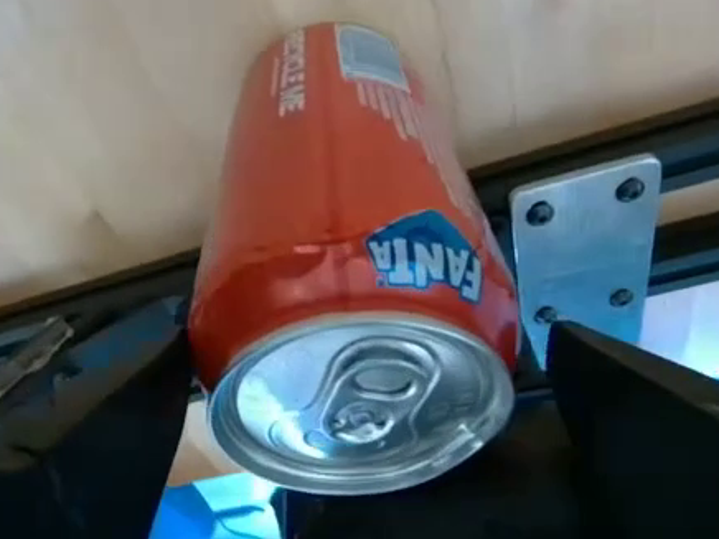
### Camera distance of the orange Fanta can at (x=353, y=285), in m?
Approx. 0.083 m

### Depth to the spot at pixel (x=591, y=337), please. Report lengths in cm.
Approx. 10.3 cm

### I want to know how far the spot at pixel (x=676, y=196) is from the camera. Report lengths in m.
Approx. 0.219 m

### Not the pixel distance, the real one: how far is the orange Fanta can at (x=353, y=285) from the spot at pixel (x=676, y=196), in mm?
Approx. 187 mm

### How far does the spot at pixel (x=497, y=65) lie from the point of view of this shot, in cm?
Approx. 18.2 cm

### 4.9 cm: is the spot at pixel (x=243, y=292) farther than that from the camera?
Yes

